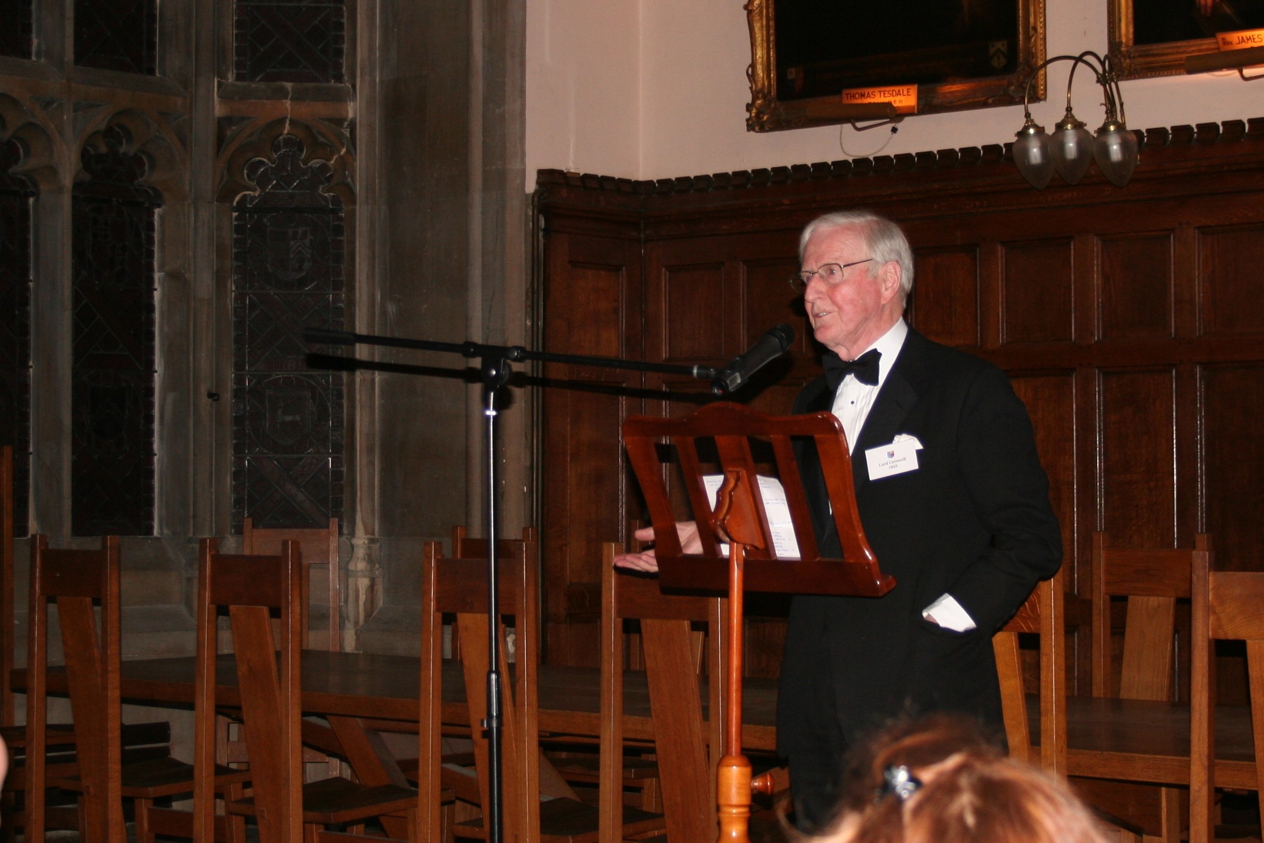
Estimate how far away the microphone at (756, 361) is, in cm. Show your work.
Opposite edges: (712, 392), (792, 328)
Real size parallel to the image plane ≈ 16.7 cm
Apparent size = √((792 - 712)² + (392 - 328)²) = 102 px
Focal length ≈ 2780 px
Distance = focal length · real size / apparent size = 2780 · 16.7 / 102 = 455.2 cm
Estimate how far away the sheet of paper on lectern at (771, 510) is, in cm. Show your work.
Opposite edges: (703, 475), (799, 558)
Real size parallel to the image plane ≈ 19.0 cm
Apparent size = √((799 - 703)² + (558 - 475)²) = 127 px
Distance = focal length · real size / apparent size = 2780 · 19.0 / 127 = 415.9 cm
